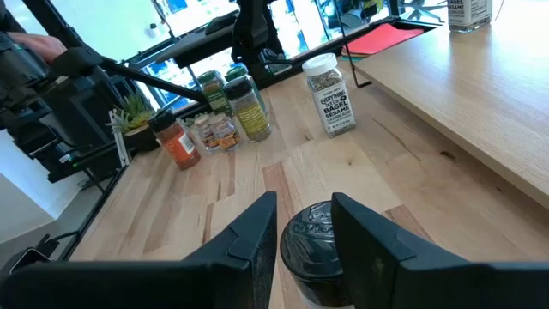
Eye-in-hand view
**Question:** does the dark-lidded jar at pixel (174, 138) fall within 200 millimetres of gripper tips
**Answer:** no

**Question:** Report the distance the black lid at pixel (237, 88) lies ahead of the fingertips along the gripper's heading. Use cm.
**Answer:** approximately 34.7 centimetres

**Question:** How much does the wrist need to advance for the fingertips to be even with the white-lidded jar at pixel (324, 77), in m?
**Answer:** approximately 0.272 metres

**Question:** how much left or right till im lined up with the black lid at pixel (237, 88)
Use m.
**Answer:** left: 0.078 metres

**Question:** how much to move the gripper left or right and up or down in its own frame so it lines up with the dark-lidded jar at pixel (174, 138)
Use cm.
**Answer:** left: 19.1 centimetres and down: 8.1 centimetres

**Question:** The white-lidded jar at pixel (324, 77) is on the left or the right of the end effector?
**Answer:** right

